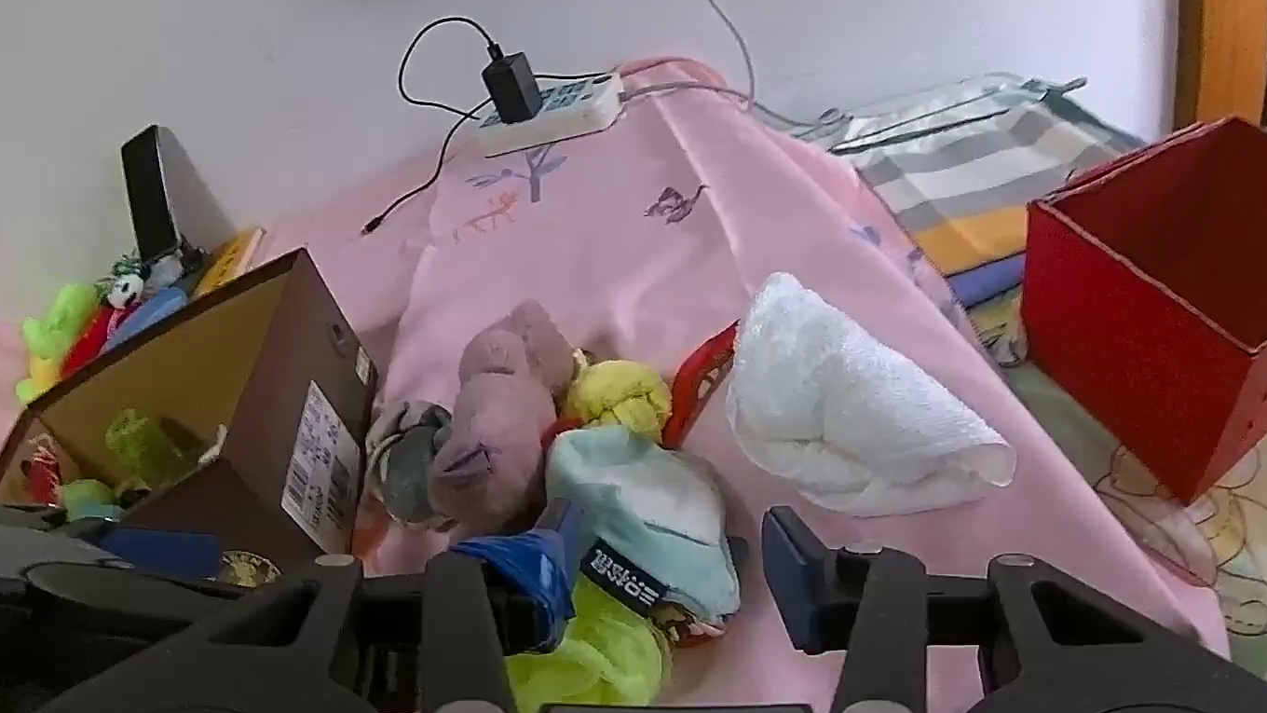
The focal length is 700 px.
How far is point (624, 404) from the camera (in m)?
0.341
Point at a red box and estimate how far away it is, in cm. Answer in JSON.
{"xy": [1201, 275], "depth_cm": 51.7}
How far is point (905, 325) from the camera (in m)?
0.390
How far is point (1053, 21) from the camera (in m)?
0.922
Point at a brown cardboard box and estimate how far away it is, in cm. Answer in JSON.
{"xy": [264, 359], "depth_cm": 28.9}
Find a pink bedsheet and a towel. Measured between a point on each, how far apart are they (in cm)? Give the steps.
Pink bedsheet: at (647, 233), depth: about 53.4 cm
Towel: at (828, 409), depth: about 29.3 cm
Difference across the image: about 14.5 cm
Depth difference = 53.4 - 29.3 = 24.1 cm
Total distance = sqrt(difference across the image^2 + depth difference^2) = sqrt(14.5^2 + 24.1^2) = 28.1 cm
